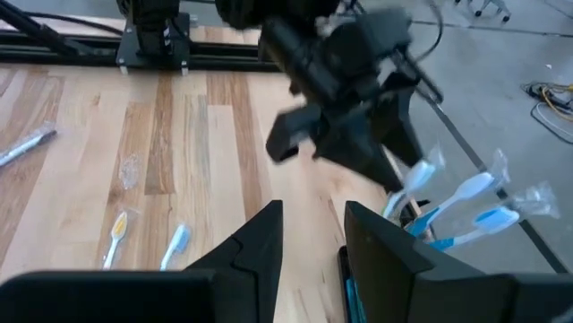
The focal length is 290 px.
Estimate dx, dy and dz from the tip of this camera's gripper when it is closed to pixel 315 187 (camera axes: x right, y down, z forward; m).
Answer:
(0.034, 0.020, 0.338)

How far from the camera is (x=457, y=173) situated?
1766 millimetres

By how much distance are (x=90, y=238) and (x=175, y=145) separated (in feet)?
0.552

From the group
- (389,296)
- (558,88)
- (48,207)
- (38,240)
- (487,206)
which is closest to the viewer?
(389,296)

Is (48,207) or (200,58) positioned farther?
(200,58)

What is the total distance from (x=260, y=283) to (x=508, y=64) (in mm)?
3727

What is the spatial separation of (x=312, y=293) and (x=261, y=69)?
1.457 feet

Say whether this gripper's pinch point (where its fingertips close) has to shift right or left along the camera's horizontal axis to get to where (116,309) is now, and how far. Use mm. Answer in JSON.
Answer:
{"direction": "left", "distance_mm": 31}

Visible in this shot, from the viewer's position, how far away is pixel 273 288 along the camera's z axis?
8.2 centimetres

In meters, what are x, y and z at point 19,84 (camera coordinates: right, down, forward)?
(-0.434, -0.125, 0.468)

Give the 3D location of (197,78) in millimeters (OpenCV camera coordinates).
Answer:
(-172, -161, 559)

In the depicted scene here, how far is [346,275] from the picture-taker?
0.354 meters

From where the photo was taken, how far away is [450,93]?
2.334m

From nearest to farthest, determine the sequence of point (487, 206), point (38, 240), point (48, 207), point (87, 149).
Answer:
point (487, 206)
point (38, 240)
point (48, 207)
point (87, 149)

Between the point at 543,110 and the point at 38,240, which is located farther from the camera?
the point at 543,110

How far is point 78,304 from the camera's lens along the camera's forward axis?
3.5 centimetres

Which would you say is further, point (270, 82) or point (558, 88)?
point (558, 88)

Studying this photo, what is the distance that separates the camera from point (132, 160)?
41.8 centimetres

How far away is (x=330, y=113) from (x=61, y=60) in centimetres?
53.0

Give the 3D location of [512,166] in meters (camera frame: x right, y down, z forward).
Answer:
(1.492, 0.029, 1.905)

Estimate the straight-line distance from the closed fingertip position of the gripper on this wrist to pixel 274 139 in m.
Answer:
0.126

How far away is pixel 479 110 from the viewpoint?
7.382 ft

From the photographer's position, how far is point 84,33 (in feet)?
1.880

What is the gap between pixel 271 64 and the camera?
60.4 cm

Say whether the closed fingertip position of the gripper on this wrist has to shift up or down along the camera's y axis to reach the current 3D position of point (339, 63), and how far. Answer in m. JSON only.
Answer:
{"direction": "up", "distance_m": 0.102}

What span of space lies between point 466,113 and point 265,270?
256.9 cm

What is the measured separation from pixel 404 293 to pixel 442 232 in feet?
0.856
